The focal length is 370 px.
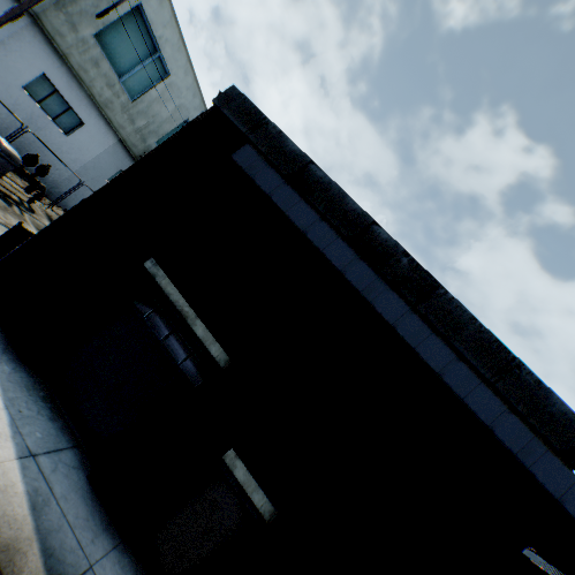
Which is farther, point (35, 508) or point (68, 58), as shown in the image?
point (68, 58)

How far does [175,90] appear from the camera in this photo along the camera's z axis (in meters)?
19.0

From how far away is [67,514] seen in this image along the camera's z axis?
211 inches

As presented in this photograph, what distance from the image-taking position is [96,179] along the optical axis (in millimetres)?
19835

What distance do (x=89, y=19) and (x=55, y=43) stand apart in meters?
1.59

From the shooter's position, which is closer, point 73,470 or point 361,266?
point 361,266

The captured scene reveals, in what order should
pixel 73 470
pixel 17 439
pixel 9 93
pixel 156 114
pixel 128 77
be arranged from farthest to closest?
pixel 156 114
pixel 128 77
pixel 9 93
pixel 73 470
pixel 17 439

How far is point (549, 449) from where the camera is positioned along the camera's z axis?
4.95 metres

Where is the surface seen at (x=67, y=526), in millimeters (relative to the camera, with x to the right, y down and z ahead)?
(-3258, 3527, 5218)

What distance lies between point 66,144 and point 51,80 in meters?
3.13

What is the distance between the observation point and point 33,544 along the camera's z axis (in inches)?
179

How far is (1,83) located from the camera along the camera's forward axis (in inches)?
534

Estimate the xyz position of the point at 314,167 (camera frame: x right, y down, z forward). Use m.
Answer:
(0.54, -2.52, 7.84)

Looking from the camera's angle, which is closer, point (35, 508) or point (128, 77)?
point (35, 508)

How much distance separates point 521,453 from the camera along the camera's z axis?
16.2 ft

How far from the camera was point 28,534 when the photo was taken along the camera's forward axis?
15.0 ft

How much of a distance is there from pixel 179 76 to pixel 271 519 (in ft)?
65.1

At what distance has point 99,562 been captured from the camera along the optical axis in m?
5.28

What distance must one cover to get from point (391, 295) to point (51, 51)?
16.5 m

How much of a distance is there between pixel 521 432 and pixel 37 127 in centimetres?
1977

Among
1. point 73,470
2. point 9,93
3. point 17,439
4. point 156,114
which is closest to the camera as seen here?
point 17,439

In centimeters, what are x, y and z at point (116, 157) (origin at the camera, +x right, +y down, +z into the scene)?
(-934, -711, 1972)

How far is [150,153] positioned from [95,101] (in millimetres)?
11395
